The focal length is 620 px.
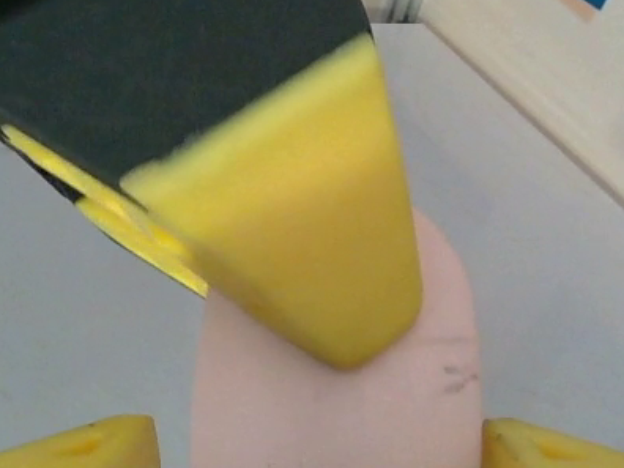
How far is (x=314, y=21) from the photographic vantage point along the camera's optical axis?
0.224 ft

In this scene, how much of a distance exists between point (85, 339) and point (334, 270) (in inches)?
12.53

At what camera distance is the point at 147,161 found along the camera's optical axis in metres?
0.066

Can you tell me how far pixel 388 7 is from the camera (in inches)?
32.71

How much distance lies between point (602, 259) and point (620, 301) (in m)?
0.047

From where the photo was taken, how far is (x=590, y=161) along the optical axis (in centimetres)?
62.5

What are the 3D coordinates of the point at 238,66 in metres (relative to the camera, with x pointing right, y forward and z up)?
(-0.008, 0.067, 0.018)

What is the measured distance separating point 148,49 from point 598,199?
0.589 metres

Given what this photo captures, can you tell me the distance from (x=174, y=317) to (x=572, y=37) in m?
0.494

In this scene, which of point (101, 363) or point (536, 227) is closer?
point (101, 363)

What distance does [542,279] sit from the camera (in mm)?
482

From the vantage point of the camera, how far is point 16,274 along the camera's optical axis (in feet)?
1.236

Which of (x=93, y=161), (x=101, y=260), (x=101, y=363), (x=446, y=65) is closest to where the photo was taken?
(x=93, y=161)

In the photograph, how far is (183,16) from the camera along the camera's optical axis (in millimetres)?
69

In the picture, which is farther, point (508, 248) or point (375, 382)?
point (508, 248)

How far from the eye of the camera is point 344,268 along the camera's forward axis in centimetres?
7.2

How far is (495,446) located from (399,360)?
1.9cm

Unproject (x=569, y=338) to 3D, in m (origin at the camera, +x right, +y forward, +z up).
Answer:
(0.184, 0.442, -0.074)

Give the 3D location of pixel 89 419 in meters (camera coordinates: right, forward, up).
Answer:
(-0.116, 0.322, -0.097)

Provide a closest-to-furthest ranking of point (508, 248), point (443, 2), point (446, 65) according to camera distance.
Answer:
point (508, 248), point (446, 65), point (443, 2)

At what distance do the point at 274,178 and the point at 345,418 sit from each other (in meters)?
0.034

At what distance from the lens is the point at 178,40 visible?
0.068 meters

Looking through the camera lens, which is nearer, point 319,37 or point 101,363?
point 319,37
